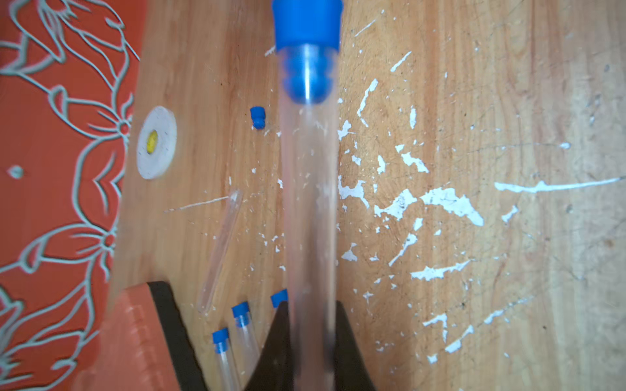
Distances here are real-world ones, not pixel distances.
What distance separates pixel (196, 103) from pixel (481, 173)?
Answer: 14.6 inches
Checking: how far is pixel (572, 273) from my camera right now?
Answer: 4.6 inches
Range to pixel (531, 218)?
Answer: 5.0 inches
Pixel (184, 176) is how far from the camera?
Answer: 13.2 inches
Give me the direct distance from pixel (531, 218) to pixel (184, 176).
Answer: 15.3 inches
